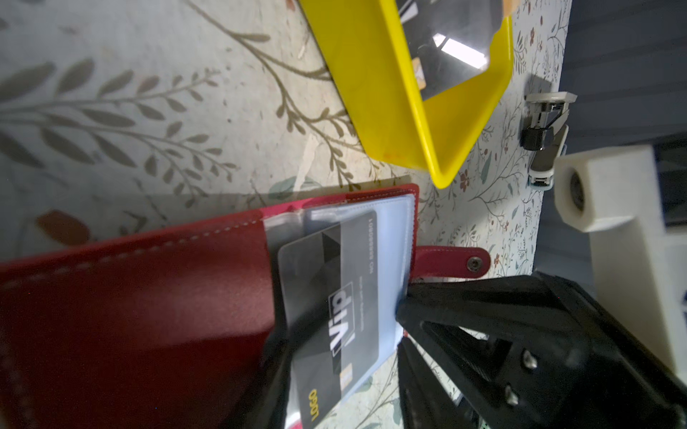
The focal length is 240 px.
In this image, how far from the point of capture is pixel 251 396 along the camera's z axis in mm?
66

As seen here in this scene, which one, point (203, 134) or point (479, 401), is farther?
point (479, 401)

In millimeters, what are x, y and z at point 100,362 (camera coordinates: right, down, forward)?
(-56, 32, 55)

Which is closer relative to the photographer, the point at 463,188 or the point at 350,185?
the point at 350,185

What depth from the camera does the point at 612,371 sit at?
91 mm

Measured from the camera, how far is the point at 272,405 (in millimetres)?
70

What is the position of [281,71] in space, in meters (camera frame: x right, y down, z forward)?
(-0.022, -0.048, 0.086)

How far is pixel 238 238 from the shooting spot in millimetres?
73

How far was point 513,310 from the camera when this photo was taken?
0.110 metres

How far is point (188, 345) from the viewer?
0.219 ft

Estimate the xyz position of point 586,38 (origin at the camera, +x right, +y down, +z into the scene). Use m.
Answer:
(0.417, -0.283, 0.411)

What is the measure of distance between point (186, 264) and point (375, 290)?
83mm

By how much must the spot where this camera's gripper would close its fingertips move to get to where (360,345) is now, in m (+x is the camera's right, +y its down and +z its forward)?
(0.009, 0.010, 0.023)

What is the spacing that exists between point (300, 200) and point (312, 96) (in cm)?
3.9

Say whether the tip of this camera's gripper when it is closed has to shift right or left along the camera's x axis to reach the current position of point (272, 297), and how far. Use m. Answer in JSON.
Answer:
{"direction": "left", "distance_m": 0.024}

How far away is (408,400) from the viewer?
0.264 ft

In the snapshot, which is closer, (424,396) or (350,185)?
(424,396)

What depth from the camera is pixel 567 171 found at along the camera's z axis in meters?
0.110

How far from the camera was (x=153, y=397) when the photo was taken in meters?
0.063

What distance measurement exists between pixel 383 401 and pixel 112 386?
0.164m

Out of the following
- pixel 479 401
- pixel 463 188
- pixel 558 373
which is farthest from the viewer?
pixel 463 188

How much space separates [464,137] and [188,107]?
0.104 meters

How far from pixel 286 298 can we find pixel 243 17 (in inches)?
3.40

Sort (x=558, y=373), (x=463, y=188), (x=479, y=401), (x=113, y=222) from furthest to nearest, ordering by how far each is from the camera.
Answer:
(x=463, y=188) > (x=479, y=401) > (x=558, y=373) > (x=113, y=222)

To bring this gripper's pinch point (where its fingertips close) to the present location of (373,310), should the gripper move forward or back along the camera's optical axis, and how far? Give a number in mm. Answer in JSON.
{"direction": "forward", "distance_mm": 25}

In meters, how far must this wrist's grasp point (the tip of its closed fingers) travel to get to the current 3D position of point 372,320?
0.030

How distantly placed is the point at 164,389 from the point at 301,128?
87 millimetres
